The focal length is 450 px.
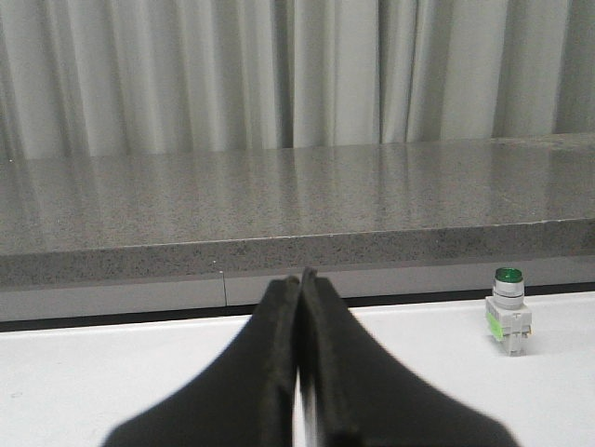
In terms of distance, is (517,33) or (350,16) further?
(517,33)

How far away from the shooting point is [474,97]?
1143mm

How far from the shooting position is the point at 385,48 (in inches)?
42.63

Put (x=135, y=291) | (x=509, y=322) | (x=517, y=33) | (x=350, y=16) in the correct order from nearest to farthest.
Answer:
(x=509, y=322)
(x=135, y=291)
(x=350, y=16)
(x=517, y=33)

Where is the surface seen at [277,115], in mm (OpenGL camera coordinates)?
(-50, 210, -1102)

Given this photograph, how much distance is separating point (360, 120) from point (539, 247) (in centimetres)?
64.2

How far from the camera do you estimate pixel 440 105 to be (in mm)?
1166

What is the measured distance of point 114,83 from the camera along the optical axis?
3.616 ft

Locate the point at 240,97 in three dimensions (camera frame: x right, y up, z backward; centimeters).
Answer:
(-14.2, 25.8, -111.9)

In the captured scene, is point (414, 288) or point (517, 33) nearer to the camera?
point (414, 288)

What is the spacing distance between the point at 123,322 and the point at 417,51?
872 millimetres

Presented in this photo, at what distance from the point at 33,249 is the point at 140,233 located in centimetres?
11.4

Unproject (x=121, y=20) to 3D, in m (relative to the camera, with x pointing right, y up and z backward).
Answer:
(-0.405, 0.416, -1.053)

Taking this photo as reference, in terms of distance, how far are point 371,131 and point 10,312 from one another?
2.730 ft

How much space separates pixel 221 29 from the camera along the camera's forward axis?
3.425 ft

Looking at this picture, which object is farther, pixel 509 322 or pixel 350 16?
pixel 350 16

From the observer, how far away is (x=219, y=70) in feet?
3.481

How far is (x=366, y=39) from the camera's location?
3.437 ft

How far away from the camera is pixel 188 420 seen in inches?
2.39

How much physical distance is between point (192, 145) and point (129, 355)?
74.5 cm

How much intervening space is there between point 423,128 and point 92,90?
804 mm

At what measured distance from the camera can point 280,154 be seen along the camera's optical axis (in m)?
1.050

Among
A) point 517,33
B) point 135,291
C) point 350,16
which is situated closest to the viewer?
point 135,291
